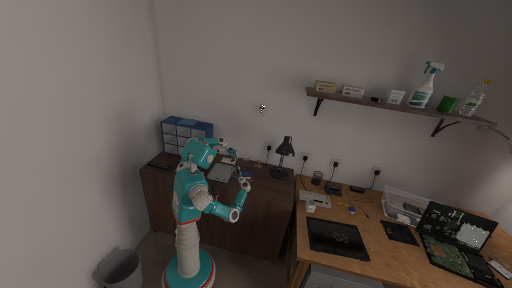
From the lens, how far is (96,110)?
3.664 feet

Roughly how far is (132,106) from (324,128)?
1.460 m

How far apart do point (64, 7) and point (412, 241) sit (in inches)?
90.27

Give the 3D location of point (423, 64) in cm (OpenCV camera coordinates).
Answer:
(107.4, -51.0, 121.8)

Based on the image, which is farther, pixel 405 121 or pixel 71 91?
pixel 405 121

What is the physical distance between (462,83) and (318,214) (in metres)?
1.262

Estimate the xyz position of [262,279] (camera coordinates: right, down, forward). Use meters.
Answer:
(0.055, 1.149, 1.610)

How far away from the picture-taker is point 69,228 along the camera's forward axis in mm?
1096

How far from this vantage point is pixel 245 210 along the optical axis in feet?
4.765

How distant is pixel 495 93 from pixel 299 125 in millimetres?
1238

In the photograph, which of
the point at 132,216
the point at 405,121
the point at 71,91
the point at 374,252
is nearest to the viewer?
the point at 71,91

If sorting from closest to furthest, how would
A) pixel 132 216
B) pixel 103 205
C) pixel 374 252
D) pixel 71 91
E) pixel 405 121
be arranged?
pixel 71 91
pixel 374 252
pixel 103 205
pixel 405 121
pixel 132 216

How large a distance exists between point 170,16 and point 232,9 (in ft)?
1.525

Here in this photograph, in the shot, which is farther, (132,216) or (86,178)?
(132,216)

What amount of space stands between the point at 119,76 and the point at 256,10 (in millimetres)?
989

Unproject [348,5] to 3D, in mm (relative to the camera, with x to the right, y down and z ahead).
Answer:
(563, -842, 1155)

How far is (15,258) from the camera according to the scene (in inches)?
34.45

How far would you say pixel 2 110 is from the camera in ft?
2.437

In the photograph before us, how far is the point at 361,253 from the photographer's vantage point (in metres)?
1.099

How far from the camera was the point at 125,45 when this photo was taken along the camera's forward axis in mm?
1222

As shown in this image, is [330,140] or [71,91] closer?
[71,91]

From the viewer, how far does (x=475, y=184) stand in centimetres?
150.4

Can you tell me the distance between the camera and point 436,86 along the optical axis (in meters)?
1.258
